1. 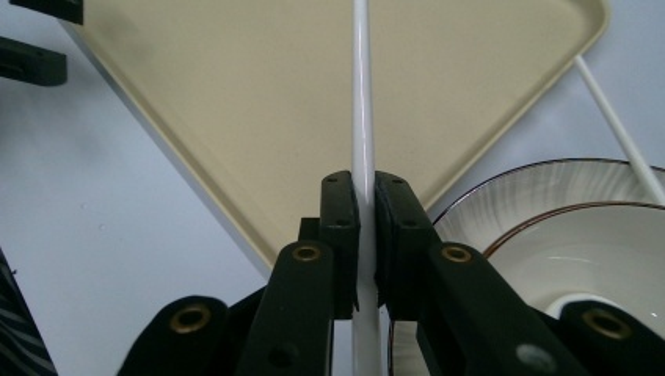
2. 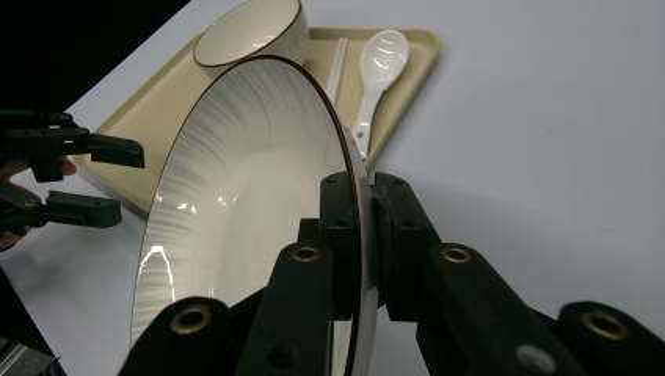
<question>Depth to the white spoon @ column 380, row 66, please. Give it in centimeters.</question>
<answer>about 32.1 centimetres</answer>
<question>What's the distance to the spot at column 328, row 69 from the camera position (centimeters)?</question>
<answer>about 36.1 centimetres</answer>
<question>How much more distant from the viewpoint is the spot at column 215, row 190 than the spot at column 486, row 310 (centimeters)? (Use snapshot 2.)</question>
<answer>about 16.5 centimetres</answer>
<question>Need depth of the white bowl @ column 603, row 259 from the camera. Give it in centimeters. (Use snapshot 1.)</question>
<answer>about 20.3 centimetres</answer>
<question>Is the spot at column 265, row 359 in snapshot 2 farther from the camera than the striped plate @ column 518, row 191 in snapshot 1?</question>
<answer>no</answer>
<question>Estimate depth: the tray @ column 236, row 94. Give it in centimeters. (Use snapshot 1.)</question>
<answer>about 30.0 centimetres</answer>
